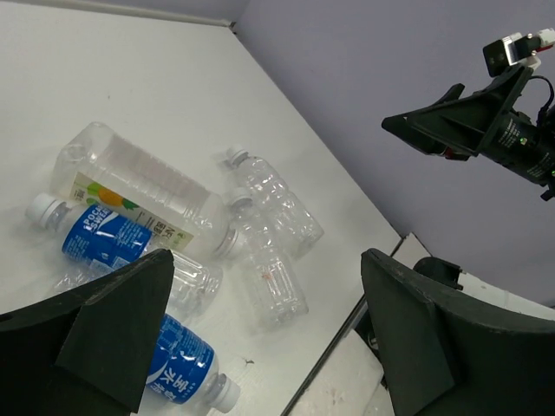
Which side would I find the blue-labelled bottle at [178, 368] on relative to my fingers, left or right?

Left

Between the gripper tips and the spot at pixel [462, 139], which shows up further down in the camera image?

The gripper tips

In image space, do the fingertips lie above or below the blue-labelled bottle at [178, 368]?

Above

